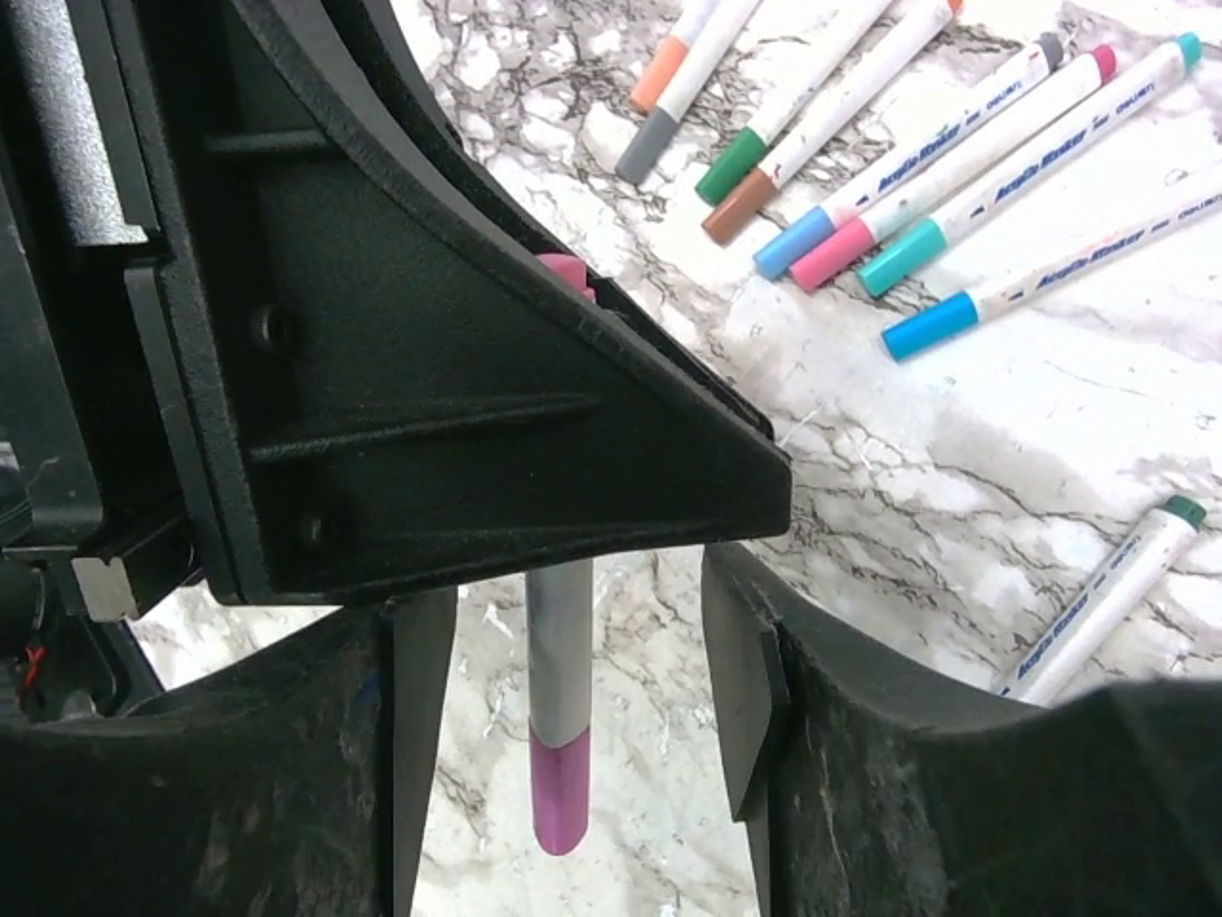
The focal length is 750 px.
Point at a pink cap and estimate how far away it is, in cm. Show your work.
Pixel: (850, 243)
Edges: (798, 282), (867, 230)
Size in pixels = sqrt((867 - 798)^2 + (282 - 230)^2) = 86 px
True size ≈ 3.0 cm
Distance from the camera = focal length * true size / size in pixels = 750 * 3.0 / 86 = 26.2 cm
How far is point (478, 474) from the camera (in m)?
0.115
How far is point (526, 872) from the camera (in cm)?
30.1
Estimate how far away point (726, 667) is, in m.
0.122
